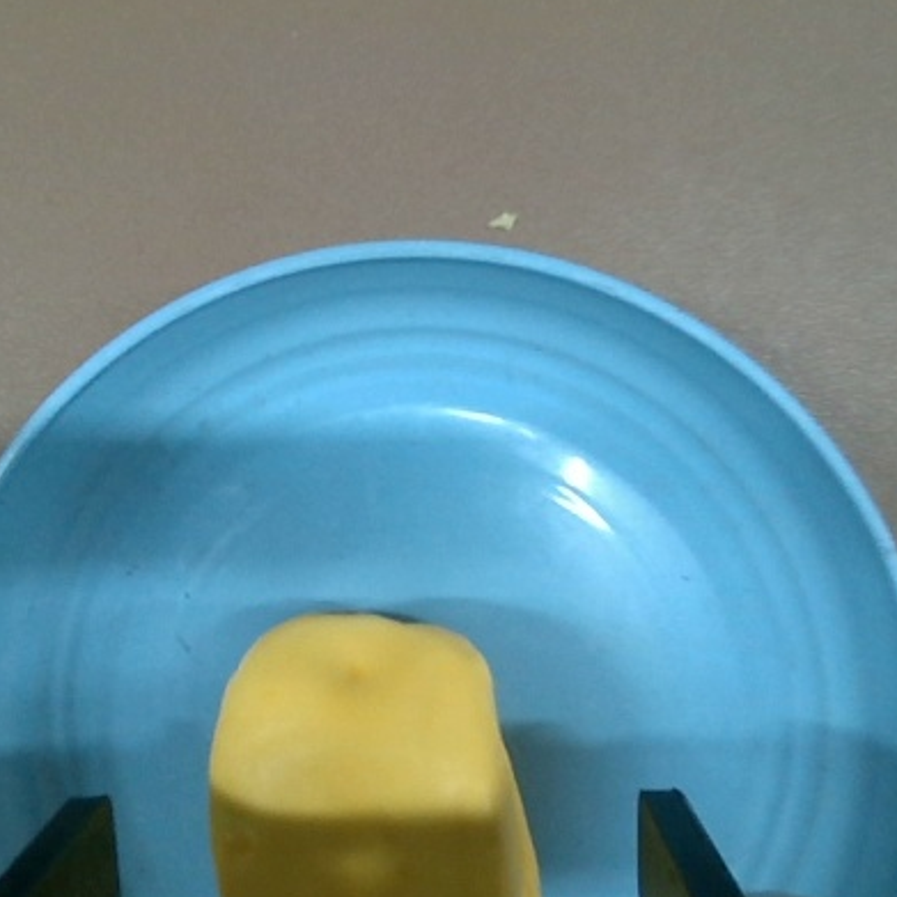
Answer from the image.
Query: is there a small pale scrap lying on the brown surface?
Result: yes, there is
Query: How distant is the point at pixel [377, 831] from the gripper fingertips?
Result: Around 0.8 inches to the point at pixel [377, 831].
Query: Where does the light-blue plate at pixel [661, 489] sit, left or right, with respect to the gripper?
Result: The light-blue plate at pixel [661, 489]? right.
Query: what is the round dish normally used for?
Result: serving or holding food
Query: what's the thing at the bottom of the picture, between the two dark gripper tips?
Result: it's a yellow, blocky object with rounded edges.
